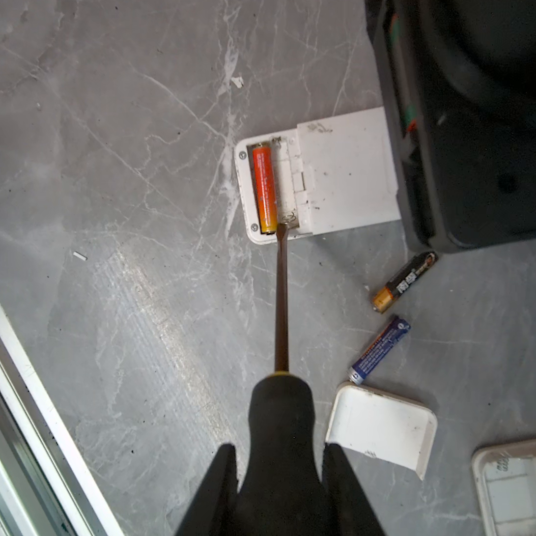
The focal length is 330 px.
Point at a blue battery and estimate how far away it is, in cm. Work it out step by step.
Position in the image: (396, 328)
Endpoints: (352, 381), (404, 319)
Size in the image = √((404 - 352)² + (381 - 319)²) = 81 px
Physical size ≈ 4.3 cm
Distance from the camera = focal length × physical size / size in the image = 330 × 4.3 / 81 = 17.5 cm
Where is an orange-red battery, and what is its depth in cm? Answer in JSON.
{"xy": [265, 183], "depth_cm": 18.4}
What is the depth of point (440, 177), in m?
0.082
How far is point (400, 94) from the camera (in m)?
0.095
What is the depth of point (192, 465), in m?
0.201
